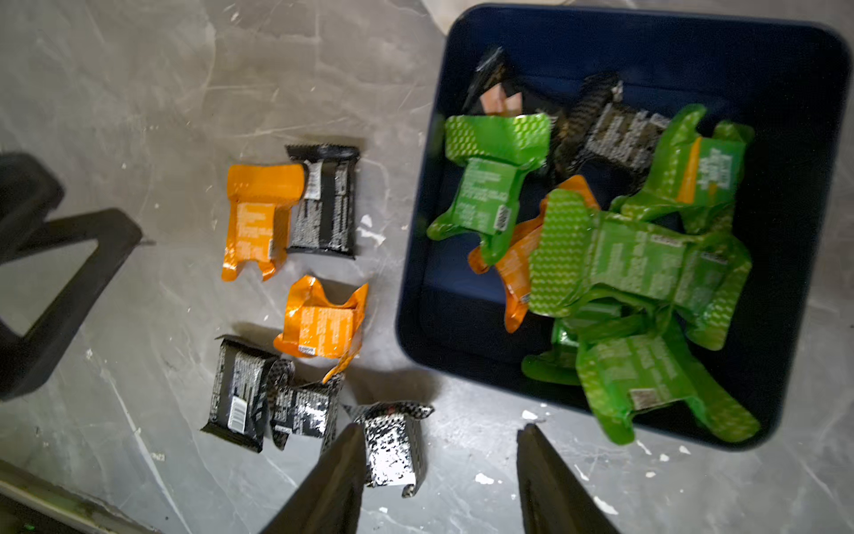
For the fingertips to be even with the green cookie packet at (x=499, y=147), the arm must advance 0.139 m.
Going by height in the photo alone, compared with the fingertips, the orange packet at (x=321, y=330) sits higher.
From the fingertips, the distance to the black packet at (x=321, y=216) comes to 0.172 m.
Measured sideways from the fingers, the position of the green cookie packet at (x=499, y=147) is 0.040 m to the right.
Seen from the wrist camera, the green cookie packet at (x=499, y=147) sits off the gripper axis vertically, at 0.067 m up.
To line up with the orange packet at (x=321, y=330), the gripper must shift left.
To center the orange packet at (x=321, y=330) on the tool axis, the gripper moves 0.083 m to the left and 0.047 m down.
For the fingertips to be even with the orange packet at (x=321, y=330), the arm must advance 0.112 m.
